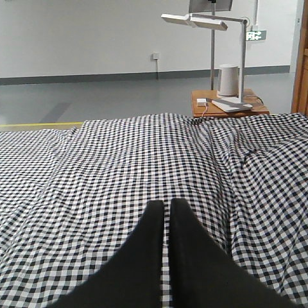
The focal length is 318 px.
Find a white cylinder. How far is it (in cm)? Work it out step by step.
Location: (228, 78)
Edge pixels: (228, 64), (228, 95)
Span in the image = 95 - 64 = 31 px
Real span ≈ 18.0 cm
Depth = focal length × real span / span in the image = 318 × 18.0 / 31 = 184.6 cm
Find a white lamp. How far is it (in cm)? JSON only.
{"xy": [195, 21], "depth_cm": 129.5}
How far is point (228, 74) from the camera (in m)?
1.846
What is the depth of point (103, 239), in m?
0.680
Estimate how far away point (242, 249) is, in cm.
70.6
